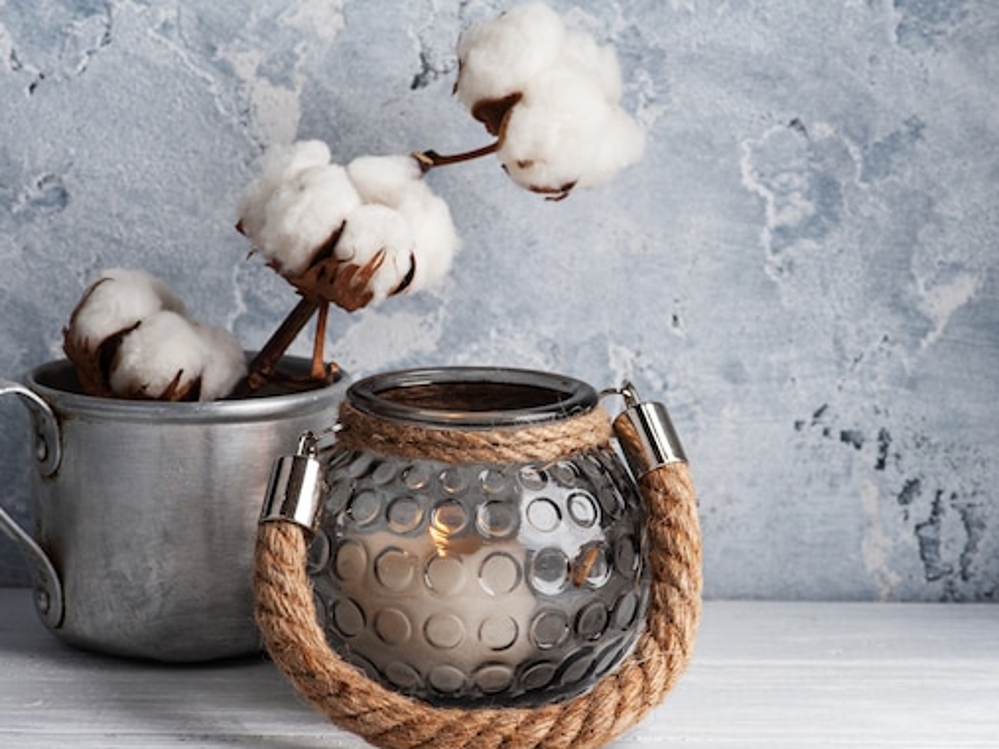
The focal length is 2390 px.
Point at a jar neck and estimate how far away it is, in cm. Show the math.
Pixel: (471, 397)
Opposite edges: (347, 397), (598, 399)
Size in the image = √((598 - 347)² + (399 - 397)²) = 251 px
Actual size ≈ 8.3 cm
Distance from the camera = focal length × actual size / size in the image = 2390 × 8.3 / 251 = 79.0 cm
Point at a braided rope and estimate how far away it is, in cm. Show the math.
Pixel: (491, 724)
Opposite edges: (266, 649), (700, 606)
Size in the image = √((700 - 266)² + (649 - 606)²) = 436 px
Actual size ≈ 13.4 cm
Distance from the camera = focal length × actual size / size in the image = 2390 × 13.4 / 436 = 73.5 cm
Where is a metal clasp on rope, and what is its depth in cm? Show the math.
Pixel: (296, 483)
Opposite edges: (284, 519), (316, 432)
Size in the image = √((316 - 284)² + (519 - 432)²) = 93 px
Actual size ≈ 2.9 cm
Distance from the camera = focal length × actual size / size in the image = 2390 × 2.9 / 93 = 74.5 cm
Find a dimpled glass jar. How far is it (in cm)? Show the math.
Pixel: (479, 546)
Opposite edges: (353, 385), (586, 688)
Size in the image = √((586 - 353)² + (688 - 385)²) = 382 px
Actual size ≈ 12.0 cm
Distance from the camera = focal length × actual size / size in the image = 2390 × 12.0 / 382 = 75.1 cm
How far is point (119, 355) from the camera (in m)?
0.799
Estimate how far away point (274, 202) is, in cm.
78.1
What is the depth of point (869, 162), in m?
0.884
